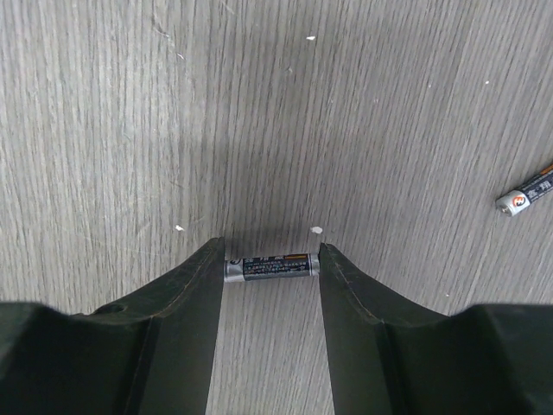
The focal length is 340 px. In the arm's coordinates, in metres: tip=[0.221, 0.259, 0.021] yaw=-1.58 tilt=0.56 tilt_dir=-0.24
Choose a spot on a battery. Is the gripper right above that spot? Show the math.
Battery: at (292, 265)
Spot straight below the gripper: (269, 241)
Offset right in the image: about 0.009 m
Offset up in the image: about -0.006 m
Image right, in the arm's axes = (cos(yaw), sin(yaw)) = (cos(-1.58), sin(-1.58)) = (-0.009, -1.000)
Image up, in the arm's axes = (-sin(yaw), cos(yaw)) = (1.000, -0.009)
Move = offset right * image right + offset up * image up = 0.009 * (-0.009, -1.000) + (-0.006) * (1.000, -0.009) = (-0.006, -0.009) m
Goal = tip + move = (0.221, 0.259) + (-0.006, -0.009) = (0.215, 0.250) m
Distance to move = sqrt((-0.006)^2 + (-0.009)^2) = 0.011 m
Lined up (within 0.02 m)? 0.011 < 0.02, so yes
